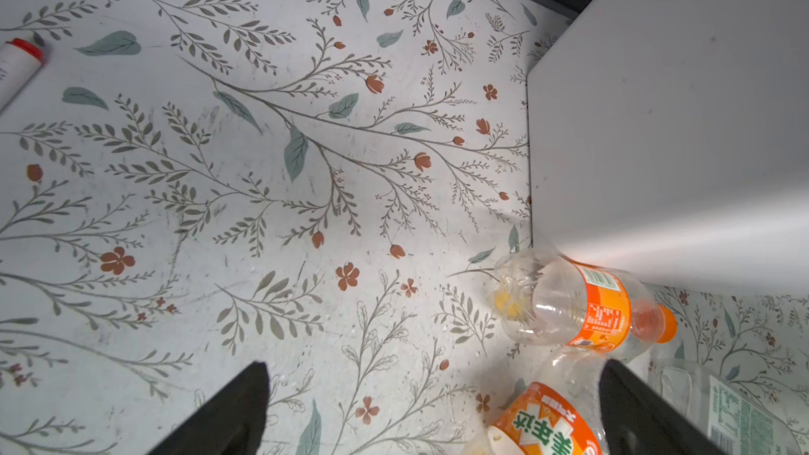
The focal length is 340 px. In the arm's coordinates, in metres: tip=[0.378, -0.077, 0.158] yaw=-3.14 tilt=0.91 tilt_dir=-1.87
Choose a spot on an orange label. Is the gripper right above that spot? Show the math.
Orange label: at (539, 422)
Going straight down, the gripper lands at: (350, 358)
Offset right in the image ≈ 0.106 m
Offset up in the image ≈ -0.032 m
Image right, in the arm's axes = (cos(yaw), sin(yaw)) = (cos(-3.14), sin(-3.14)) = (-1.000, -0.002)
Image up, in the arm's axes = (-sin(yaw), cos(yaw)) = (0.002, -1.000)
Move = offset right * image right + offset up * image up = 0.106 * (-1.000, -0.002) + (-0.032) * (0.002, -1.000) = (-0.106, 0.032) m
Target = tip + move = (0.378, -0.077) + (-0.106, 0.032) = (0.272, -0.045) m
Distance to move = sqrt((-0.106)^2 + 0.032^2) = 0.111 m
Lined up (within 0.02 m)? 0.111 >= 0.02, so no
